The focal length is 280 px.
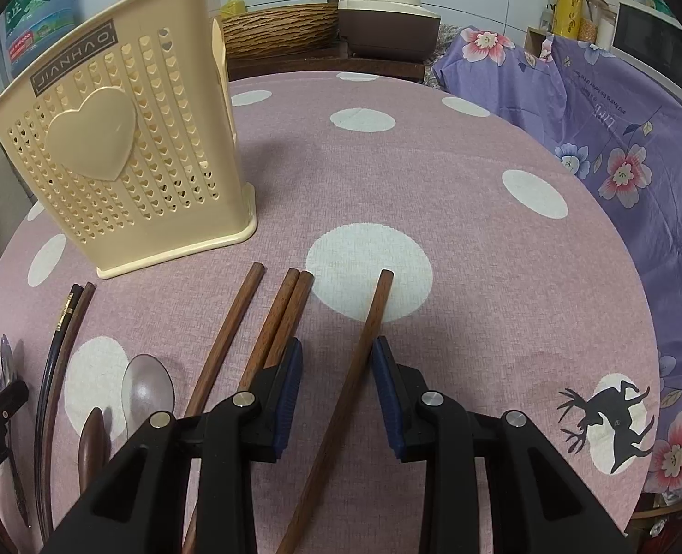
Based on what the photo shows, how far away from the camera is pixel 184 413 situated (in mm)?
108

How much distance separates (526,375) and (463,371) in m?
0.04

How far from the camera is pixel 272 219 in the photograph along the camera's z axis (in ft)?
0.59

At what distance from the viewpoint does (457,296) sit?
0.15 meters

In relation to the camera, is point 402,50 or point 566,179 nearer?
point 566,179

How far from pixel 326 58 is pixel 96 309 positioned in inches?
25.33

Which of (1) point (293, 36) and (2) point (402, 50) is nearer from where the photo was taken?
(2) point (402, 50)

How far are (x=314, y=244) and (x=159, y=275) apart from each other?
103mm

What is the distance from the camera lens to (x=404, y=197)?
0.19 metres

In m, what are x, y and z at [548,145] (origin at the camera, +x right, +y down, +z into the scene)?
(0.532, -0.335, 0.522)

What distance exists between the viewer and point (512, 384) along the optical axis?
0.12m

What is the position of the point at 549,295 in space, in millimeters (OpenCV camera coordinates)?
(133, 12, 144)

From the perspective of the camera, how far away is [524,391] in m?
0.11

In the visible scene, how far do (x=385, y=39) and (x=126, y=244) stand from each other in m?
0.61

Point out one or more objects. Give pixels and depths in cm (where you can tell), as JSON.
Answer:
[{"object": "single wooden chopstick", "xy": [368, 326], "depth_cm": 13.4}, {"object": "dark wooden spoon", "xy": [91, 443]}, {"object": "grey plastic spoon", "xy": [147, 386], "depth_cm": 10.1}, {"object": "cream perforated utensil holder", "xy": [120, 160], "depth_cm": 9.9}]

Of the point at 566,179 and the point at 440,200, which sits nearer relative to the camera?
the point at 440,200

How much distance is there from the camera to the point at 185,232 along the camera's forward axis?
153 mm

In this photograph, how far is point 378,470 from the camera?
3.84 inches
